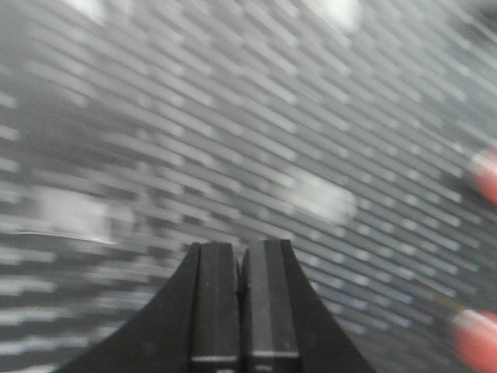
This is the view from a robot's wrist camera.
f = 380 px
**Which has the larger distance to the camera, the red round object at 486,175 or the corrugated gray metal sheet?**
red round object

